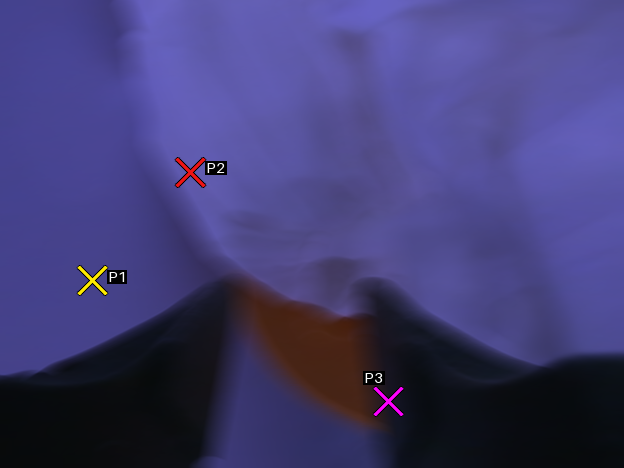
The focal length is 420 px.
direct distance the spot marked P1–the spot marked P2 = 9.5 cm
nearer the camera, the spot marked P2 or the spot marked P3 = the spot marked P3
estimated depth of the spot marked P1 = 26.5 cm
